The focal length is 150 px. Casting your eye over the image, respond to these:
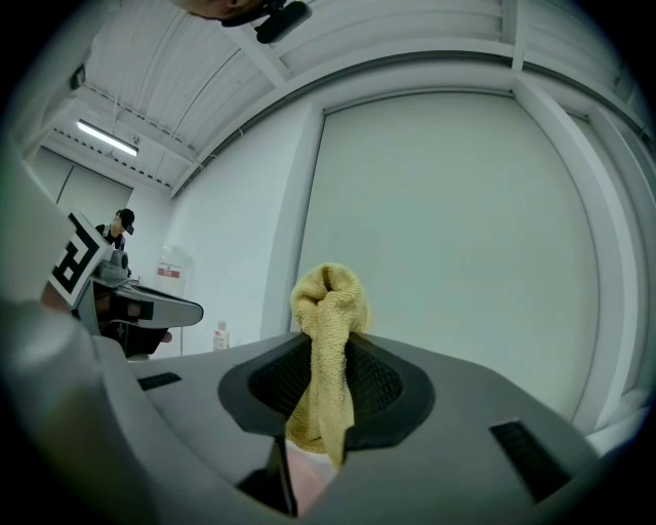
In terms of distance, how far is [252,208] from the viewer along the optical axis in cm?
80.3

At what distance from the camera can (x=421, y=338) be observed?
472 millimetres

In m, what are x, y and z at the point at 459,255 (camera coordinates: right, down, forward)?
(0.484, -0.013, 0.479)

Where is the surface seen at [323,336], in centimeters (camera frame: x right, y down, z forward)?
(-0.4, 5.0, 9.4)

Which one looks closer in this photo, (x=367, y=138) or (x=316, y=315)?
(x=316, y=315)

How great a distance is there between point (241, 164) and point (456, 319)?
166.6 cm

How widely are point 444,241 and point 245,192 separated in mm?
1123

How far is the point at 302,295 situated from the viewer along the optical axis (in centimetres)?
10.7

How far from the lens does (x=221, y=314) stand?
2.404 feet

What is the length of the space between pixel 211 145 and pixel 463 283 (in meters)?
2.69

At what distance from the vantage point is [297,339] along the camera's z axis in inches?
3.55

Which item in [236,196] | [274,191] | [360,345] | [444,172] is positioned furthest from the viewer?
[236,196]

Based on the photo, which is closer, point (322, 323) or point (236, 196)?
point (322, 323)

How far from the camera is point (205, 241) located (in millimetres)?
1020

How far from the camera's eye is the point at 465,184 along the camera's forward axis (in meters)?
0.51

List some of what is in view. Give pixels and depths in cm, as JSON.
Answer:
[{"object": "cloth", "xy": [326, 337], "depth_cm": 9.3}]

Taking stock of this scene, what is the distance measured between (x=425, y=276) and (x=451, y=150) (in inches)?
25.87

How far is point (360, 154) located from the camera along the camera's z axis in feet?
2.53
